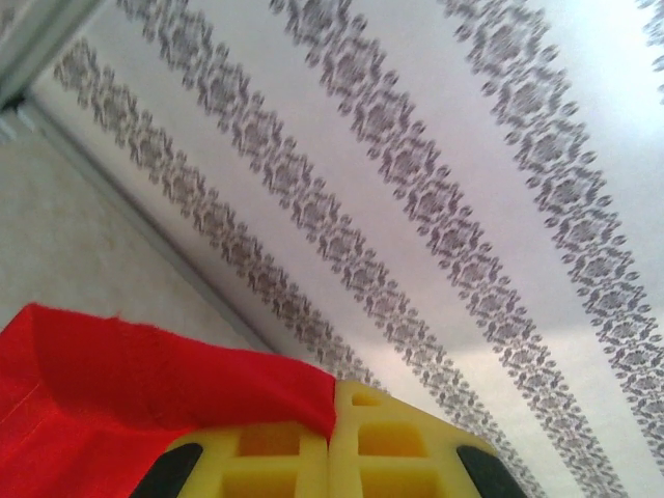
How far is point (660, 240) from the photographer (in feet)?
1.524

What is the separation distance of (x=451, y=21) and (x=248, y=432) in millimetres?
415

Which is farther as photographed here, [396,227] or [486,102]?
[396,227]

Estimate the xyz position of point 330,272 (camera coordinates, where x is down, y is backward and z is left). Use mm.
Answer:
(28, -582, -8)

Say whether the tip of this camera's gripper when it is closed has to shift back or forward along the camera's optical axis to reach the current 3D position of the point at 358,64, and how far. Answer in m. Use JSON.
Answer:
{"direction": "forward", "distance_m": 0.321}

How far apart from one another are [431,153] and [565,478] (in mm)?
705

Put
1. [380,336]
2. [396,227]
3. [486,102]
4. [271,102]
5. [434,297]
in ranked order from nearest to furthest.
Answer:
[486,102] < [271,102] < [396,227] < [434,297] < [380,336]

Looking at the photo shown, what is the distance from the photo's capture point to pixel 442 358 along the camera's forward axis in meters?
0.641

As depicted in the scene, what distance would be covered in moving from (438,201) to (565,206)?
14.2 centimetres

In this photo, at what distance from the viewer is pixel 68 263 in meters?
0.449

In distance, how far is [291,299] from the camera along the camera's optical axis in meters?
0.626

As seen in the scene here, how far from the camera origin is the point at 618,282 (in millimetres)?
507

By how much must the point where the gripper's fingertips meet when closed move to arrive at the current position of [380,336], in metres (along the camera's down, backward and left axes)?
(0.097, -0.544, -0.085)

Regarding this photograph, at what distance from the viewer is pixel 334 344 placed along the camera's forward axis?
2.188 feet

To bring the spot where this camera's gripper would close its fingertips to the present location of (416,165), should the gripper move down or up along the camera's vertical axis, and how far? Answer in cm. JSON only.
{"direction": "up", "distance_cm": 13.4}

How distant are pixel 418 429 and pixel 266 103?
44.1cm

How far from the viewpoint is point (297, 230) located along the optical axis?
0.550 meters

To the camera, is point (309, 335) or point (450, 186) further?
point (309, 335)

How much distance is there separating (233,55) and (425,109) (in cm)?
21.1

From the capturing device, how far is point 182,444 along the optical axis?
0.210 ft

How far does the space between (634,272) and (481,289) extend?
0.178m

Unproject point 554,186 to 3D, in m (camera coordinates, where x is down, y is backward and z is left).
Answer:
(-0.074, -0.451, -0.256)

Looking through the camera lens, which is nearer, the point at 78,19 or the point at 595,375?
the point at 78,19

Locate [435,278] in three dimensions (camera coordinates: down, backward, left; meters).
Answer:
(0.035, -0.556, -0.150)

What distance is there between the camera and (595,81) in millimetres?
384

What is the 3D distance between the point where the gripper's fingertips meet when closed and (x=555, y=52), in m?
0.418

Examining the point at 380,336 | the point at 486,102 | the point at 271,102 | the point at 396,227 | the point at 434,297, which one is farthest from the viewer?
the point at 380,336
